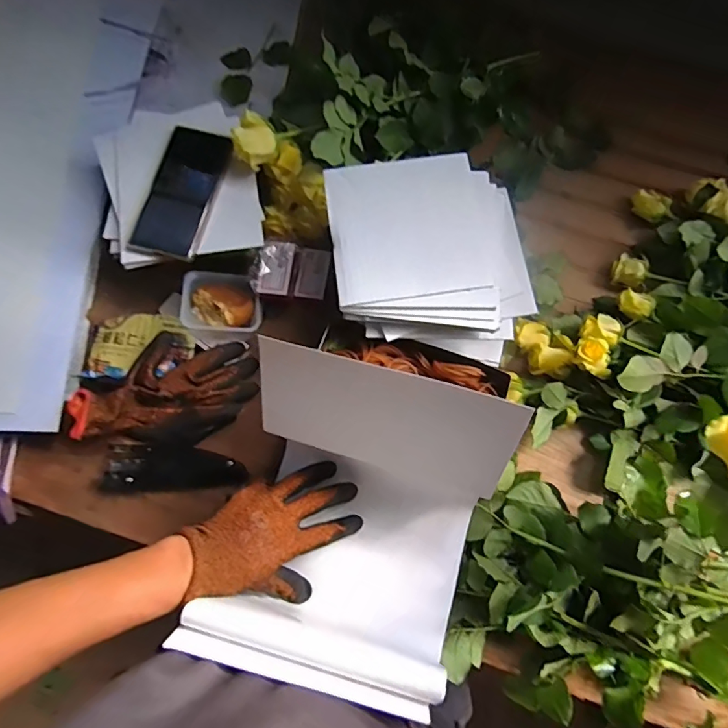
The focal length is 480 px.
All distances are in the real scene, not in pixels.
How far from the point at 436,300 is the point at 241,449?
0.303 metres

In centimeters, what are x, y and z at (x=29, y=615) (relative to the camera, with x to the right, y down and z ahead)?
(-22.9, 17.3, 34.5)

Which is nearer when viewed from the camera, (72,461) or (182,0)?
(72,461)

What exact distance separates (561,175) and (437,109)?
205 mm

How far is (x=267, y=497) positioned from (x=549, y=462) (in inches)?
13.04

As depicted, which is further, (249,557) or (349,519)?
(349,519)

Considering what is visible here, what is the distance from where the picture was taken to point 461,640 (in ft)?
1.543

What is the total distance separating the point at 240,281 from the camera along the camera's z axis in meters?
0.601

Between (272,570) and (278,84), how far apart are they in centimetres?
65.4

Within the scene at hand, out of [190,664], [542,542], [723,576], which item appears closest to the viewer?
[190,664]

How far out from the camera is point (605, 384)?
545 mm

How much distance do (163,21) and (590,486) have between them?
0.879 m

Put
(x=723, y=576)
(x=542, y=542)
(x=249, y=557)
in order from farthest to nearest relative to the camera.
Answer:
(x=723, y=576)
(x=542, y=542)
(x=249, y=557)

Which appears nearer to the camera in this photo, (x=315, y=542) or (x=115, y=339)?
(x=315, y=542)

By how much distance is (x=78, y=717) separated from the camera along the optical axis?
0.292 meters

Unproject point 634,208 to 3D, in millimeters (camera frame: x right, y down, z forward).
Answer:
(372, -214, 629)

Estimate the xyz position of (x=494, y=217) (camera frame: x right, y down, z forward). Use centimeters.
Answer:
(14.1, -15.8, 50.5)

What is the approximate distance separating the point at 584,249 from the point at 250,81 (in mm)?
533

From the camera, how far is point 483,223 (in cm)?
50.3

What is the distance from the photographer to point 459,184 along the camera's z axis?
0.511 m

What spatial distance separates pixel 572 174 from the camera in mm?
662

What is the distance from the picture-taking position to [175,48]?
72.4 centimetres

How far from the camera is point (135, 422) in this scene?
0.586m
